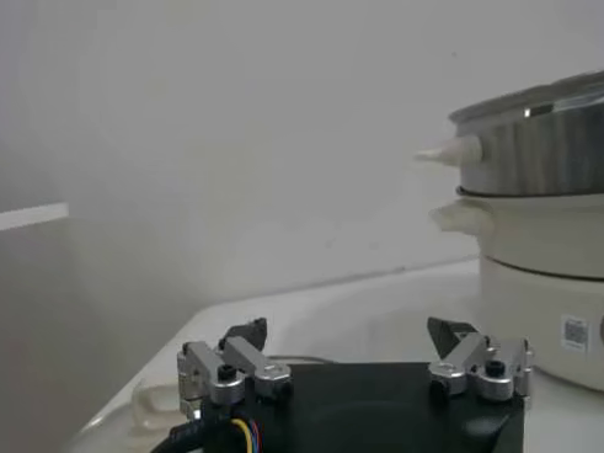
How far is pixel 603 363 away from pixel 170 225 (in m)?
0.633

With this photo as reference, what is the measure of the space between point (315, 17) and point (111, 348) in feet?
2.236

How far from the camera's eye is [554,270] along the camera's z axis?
0.276 meters

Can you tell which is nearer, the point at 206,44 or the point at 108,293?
the point at 206,44

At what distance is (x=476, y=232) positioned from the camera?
33.2 cm

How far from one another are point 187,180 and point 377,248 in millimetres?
340

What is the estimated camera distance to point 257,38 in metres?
0.641

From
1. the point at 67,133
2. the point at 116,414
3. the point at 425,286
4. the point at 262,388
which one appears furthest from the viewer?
the point at 67,133

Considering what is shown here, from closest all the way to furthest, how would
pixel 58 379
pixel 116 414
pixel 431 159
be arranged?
pixel 431 159 → pixel 116 414 → pixel 58 379

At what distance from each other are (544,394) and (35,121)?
2.660 ft

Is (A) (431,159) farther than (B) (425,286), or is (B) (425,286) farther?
(B) (425,286)

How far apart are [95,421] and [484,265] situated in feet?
1.358

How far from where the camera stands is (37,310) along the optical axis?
76.9cm

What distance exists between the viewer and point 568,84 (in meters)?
0.240

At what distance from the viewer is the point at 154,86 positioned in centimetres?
67.2

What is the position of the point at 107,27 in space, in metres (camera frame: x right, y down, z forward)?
(-0.308, -0.316, 0.662)

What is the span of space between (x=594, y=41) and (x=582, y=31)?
0.025 m

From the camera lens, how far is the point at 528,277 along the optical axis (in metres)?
0.297

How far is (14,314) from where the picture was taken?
775 millimetres

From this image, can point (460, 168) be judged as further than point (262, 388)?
Yes

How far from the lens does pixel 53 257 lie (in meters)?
0.746

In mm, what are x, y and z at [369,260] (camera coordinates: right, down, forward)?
(117, 58, 687)

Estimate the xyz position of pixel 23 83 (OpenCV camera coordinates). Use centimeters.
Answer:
(-45.7, -23.6, 69.3)
